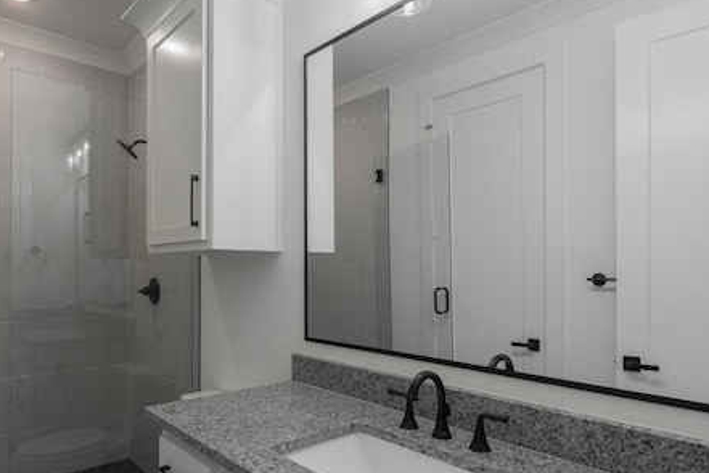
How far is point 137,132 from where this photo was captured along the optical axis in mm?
2699

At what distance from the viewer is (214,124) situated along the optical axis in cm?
149

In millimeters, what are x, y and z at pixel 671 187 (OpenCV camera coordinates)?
(548, -82, 890)

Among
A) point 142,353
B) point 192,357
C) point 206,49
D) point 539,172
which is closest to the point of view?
point 539,172

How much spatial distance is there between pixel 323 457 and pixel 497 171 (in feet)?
2.55

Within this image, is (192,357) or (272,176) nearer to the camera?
(272,176)

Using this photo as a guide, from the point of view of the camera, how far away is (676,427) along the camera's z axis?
87 cm

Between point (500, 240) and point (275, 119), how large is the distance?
95cm

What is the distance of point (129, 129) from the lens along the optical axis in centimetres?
276

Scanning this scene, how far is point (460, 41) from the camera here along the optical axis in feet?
4.06

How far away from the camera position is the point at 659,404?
0.89 metres

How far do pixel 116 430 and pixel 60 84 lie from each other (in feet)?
6.45

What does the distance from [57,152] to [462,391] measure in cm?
244

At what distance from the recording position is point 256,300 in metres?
1.83

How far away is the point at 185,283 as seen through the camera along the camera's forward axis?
2.25 meters

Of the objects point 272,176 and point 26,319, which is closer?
point 272,176

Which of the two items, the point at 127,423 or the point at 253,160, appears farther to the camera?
the point at 127,423

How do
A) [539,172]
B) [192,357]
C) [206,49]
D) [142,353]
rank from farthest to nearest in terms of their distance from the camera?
[142,353]
[192,357]
[206,49]
[539,172]

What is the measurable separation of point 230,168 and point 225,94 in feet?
0.76

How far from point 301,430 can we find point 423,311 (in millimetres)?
442

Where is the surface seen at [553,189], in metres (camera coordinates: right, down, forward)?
(0.41, -0.10, 1.05)

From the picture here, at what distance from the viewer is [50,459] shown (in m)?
2.34

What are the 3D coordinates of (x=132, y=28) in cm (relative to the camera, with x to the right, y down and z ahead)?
(-118, -109, 251)
